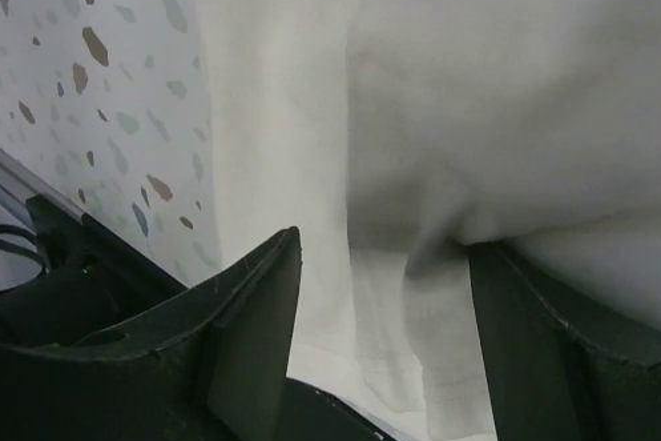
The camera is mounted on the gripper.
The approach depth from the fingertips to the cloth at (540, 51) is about 0.5 inches.
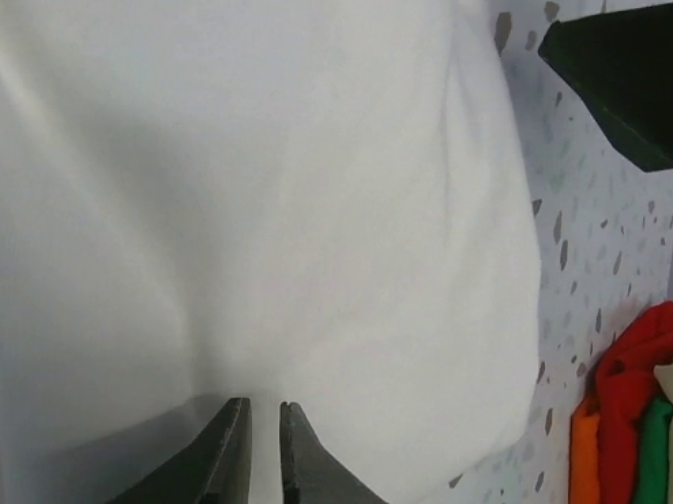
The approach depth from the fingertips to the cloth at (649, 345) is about 8.0 inches.
